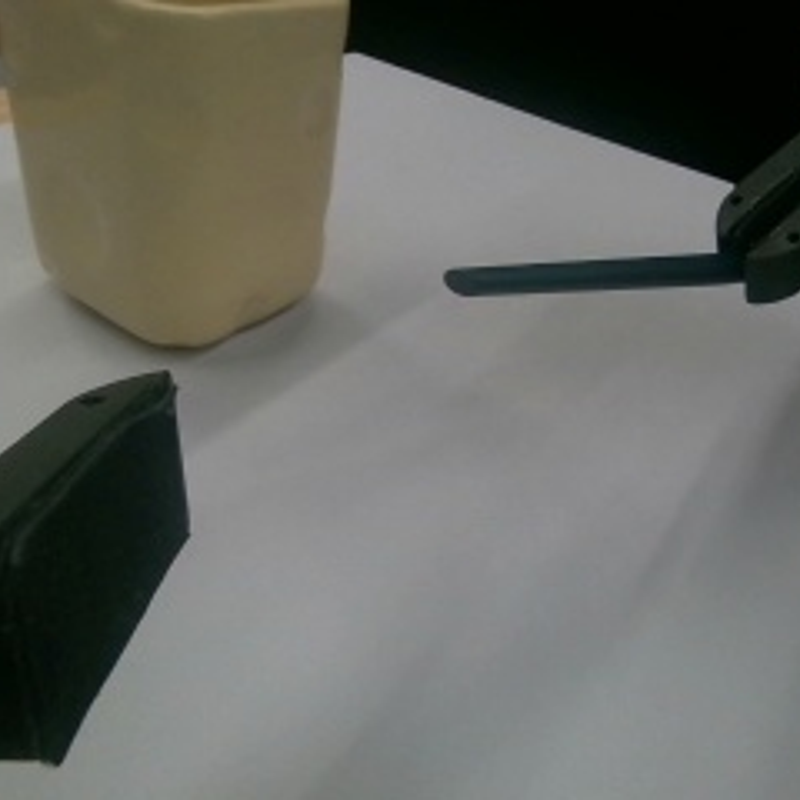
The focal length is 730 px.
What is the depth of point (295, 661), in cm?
17.2
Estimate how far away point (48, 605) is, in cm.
7.0
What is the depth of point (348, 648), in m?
0.18
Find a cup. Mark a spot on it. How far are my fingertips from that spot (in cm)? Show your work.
Where the fingertips would meet: at (494, 413), depth ≈ 11.2 cm
Cup: at (171, 91), depth ≈ 19.4 cm
Ahead = object depth − fingertip depth = 19.4 − 11.2 = 8.2 cm
Right of the fingertips ≈ -8.0 cm
Down from the fingertips ≈ -8.5 cm
Distance = √(ahead² + right² + down²) = √(8.2² + (-8.0)² + (-8.5)²) = 14.3 cm
